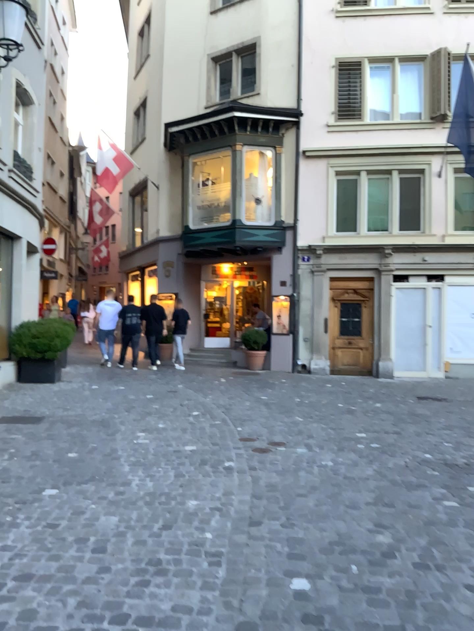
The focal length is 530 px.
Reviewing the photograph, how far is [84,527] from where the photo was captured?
3199 mm

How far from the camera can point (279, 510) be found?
3.60 m

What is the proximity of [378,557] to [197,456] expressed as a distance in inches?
94.4

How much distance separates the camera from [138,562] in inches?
109

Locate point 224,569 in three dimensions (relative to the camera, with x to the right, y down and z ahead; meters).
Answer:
(-0.06, 1.33, 2.72)

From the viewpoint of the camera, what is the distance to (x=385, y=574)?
267cm

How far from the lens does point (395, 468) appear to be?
15.1 ft

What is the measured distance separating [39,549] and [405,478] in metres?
2.83

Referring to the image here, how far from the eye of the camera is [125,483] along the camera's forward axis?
13.4ft

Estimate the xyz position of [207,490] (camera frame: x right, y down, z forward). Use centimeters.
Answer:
(-21, 137, 399)

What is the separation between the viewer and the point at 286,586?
2547 millimetres

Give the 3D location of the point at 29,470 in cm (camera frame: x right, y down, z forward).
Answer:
(-168, 132, 434)

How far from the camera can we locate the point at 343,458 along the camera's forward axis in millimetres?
4953

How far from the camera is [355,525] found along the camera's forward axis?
3.33 metres
